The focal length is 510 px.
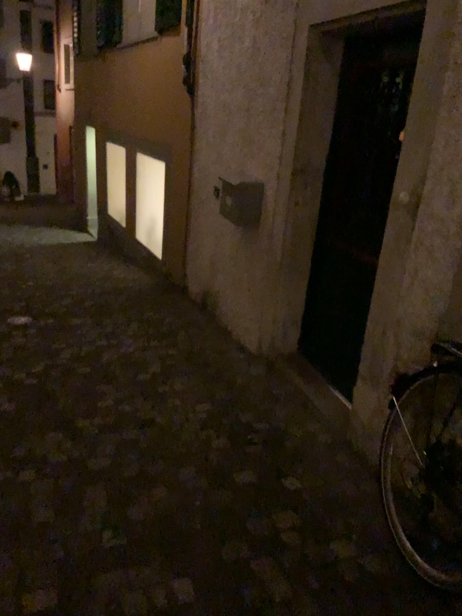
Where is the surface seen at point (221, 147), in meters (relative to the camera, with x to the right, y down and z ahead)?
(-0.07, -1.22, 4.07)

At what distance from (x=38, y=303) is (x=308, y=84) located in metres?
3.08

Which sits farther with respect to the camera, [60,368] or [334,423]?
[60,368]

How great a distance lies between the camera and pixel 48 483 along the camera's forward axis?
2.06 m

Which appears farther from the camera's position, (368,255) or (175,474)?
(368,255)

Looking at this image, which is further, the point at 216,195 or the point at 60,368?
the point at 216,195

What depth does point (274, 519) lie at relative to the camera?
1.89 metres

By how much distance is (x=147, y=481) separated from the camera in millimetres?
2107

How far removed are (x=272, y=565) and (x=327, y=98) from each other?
7.47ft

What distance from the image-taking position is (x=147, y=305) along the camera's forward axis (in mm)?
4730

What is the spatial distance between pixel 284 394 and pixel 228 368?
510 mm

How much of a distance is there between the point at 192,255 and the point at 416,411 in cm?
330

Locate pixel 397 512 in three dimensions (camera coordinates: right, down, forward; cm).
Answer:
(59, 74, 181)

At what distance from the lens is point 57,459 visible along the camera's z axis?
88.0 inches

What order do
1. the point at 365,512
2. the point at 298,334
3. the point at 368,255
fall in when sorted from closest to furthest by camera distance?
the point at 365,512
the point at 368,255
the point at 298,334

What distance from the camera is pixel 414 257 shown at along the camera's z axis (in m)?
1.91

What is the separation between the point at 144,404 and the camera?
279 centimetres

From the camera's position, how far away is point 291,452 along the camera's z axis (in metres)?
2.37

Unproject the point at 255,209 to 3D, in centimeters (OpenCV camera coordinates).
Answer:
(16, -58, 323)

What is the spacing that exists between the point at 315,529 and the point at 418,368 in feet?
2.28

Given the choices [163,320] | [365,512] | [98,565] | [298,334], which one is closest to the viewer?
[98,565]

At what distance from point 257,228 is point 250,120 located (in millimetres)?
743

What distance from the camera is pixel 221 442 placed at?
2.42 meters
